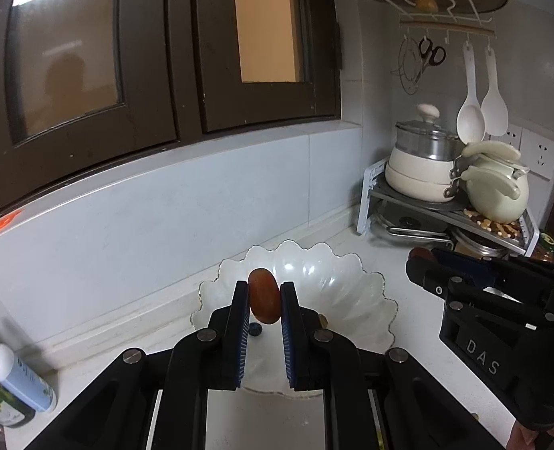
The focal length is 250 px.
<question>The orange-brown oval fruit seen at column 263, row 300 and the white scalloped bowl seen at column 351, row 298: which is further from the camera?</question>
<answer>the white scalloped bowl</answer>
<question>please estimate depth for the berry seen at column 255, row 329</question>
<answer>339 mm</answer>
<question>Estimate how far from the lens the spot at column 421, row 305 is.</question>
<answer>376 mm</answer>
<question>What's the camera depth reading for the spot at column 367, row 261?</question>
<answer>494 mm</answer>
<question>Determine the distance from the white scalloped bowl seen at column 351, row 298 to the berry seen at column 255, row 329.</question>
<answer>161 mm</answer>
<question>Does the spot at column 72, row 97 appear deeper in the image than the spot at column 144, row 321?</question>
<answer>no</answer>
<question>From this vantage point, how far off is the spot at column 429, row 361?</question>
<answer>276 mm</answer>
